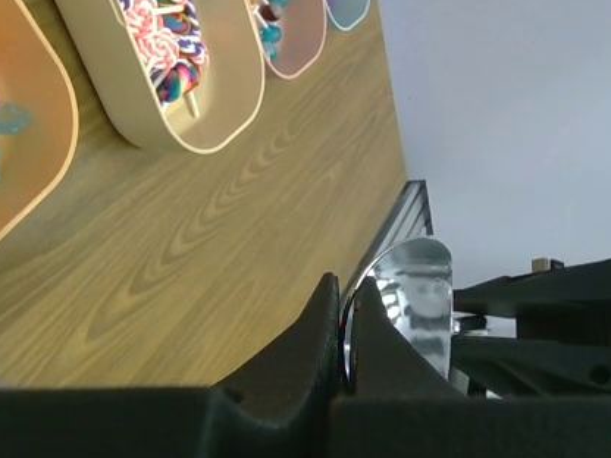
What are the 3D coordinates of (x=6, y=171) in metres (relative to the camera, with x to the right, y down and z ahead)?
(-0.124, -0.024, 0.254)

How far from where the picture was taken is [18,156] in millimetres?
257

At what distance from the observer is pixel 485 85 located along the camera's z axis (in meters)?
0.674

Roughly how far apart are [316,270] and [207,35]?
0.249 meters

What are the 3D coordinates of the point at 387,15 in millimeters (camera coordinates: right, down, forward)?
(97, -254, 668)

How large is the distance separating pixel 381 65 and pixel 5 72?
0.478 meters

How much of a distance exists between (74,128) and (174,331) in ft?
0.548

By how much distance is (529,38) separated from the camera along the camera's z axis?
623 mm

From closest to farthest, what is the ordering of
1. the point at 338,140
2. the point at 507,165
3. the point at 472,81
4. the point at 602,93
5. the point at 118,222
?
the point at 118,222 → the point at 338,140 → the point at 602,93 → the point at 472,81 → the point at 507,165

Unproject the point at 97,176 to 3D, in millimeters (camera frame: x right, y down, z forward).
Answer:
(-109, -28, 319)

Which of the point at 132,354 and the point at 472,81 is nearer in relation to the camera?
the point at 132,354

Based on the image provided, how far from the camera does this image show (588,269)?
0.236m

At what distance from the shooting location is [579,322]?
240 mm

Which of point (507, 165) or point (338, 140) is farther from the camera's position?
point (507, 165)

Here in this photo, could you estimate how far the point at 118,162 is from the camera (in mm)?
330

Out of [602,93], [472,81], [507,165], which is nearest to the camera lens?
[602,93]

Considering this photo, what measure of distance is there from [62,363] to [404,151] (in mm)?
544

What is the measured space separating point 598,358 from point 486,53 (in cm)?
51.3

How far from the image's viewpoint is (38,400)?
0.036 metres

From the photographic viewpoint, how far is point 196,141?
0.352m

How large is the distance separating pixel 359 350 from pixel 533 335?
184 mm

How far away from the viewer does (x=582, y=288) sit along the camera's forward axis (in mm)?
233

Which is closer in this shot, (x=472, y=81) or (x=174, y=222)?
(x=174, y=222)
